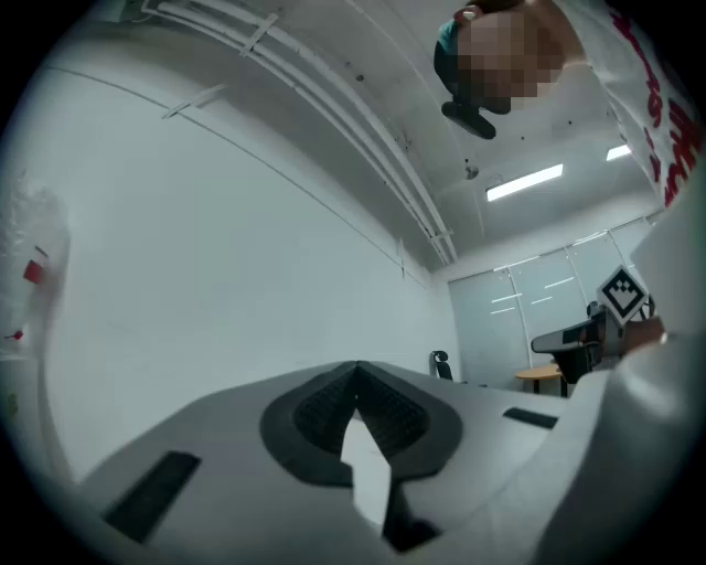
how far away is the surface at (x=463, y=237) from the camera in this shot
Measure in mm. Depth: 2363 millimeters.
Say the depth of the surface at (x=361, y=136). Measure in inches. Depth: 34.8 inches.
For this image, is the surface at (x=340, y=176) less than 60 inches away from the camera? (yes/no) Yes
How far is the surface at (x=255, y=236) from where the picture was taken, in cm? It's 53.3 centimeters away.
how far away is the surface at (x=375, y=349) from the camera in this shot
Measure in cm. The surface at (x=375, y=349) sits about 94.5 centimeters away.
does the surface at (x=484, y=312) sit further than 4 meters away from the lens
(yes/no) No
